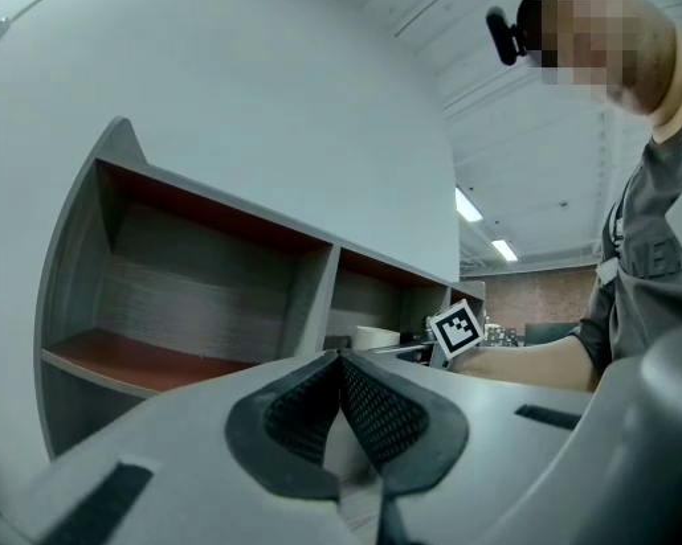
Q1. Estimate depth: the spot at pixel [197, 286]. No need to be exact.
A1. 28 cm

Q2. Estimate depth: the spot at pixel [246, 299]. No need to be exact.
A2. 32 cm

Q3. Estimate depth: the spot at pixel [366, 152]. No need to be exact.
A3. 50 cm

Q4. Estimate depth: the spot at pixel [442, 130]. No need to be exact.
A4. 82 cm

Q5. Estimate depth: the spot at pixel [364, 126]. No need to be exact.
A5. 51 cm

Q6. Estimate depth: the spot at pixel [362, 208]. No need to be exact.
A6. 48 cm

